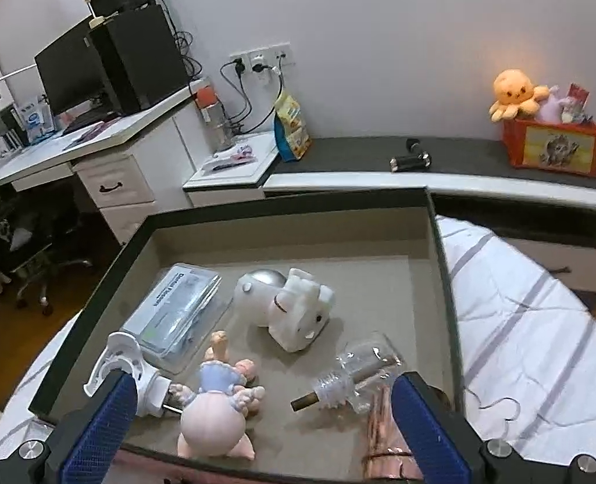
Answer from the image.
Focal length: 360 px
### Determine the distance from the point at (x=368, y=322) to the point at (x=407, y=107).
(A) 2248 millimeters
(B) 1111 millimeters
B

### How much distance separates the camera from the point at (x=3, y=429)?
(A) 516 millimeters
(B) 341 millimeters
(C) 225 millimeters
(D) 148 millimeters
C

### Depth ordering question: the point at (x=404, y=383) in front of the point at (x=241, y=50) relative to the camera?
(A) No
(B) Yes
B

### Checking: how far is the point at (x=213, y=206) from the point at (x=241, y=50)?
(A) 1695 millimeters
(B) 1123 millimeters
B

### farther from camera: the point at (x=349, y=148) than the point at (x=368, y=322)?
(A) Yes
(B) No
A

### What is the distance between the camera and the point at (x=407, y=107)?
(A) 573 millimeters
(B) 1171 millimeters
B

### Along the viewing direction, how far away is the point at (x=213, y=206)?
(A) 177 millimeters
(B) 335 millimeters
B

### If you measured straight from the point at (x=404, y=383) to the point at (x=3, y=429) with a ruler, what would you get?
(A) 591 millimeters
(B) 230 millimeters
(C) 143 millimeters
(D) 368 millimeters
D

